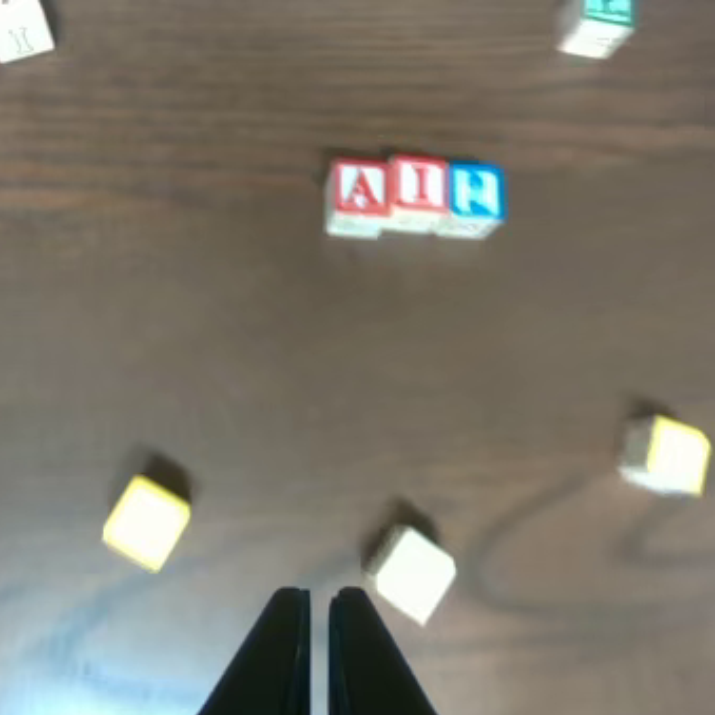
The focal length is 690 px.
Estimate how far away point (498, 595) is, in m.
0.363
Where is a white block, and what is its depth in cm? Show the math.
Location: (410, 568)
Endpoints: (380, 550), (443, 596)
Size in the image = √((443 − 380)² + (596 − 550)²) = 78 px
Physical size ≈ 3.7 cm
Depth = focal length × physical size / size in the image = 690 × 3.7 / 78 = 32.7 cm
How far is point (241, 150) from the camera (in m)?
0.378
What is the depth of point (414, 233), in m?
0.387
